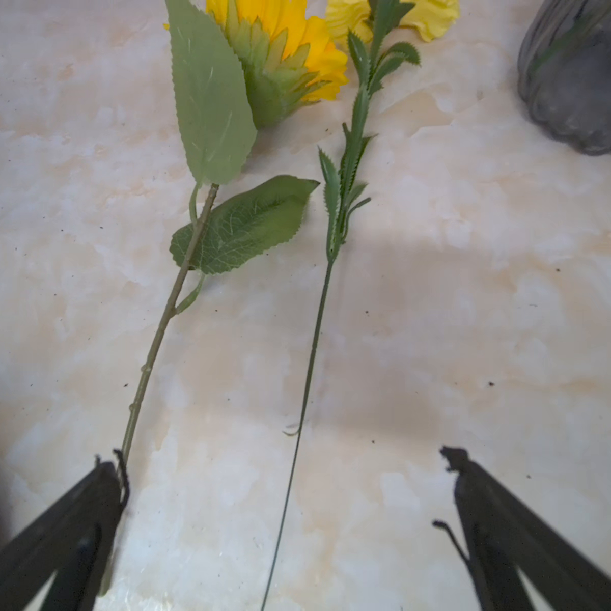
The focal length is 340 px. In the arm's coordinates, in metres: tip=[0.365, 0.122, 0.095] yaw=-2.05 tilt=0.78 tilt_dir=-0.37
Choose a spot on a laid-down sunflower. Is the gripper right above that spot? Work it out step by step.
Laid-down sunflower: at (300, 47)
Going straight down, the gripper lands at: (305, 453)
Offset right in the image ≈ 0.003 m
Offset up in the image ≈ 0.184 m
Image right, in the arm's axes = (cos(yaw), sin(yaw)) = (cos(-2.05), sin(-2.05)) = (-0.461, -0.887)
Image up, in the arm's axes = (-sin(yaw), cos(yaw)) = (0.887, -0.461)
Move = offset right * image right + offset up * image up = 0.003 * (-0.461, -0.887) + 0.184 * (0.887, -0.461) = (0.162, -0.087) m
Target = tip + move = (0.365, 0.122) + (0.162, -0.087) = (0.527, 0.035) m
Length of the move = sqrt(0.162^2 + (-0.087)^2) = 0.184 m
Lined up (within 0.02 m)? 0.184 >= 0.02, so no
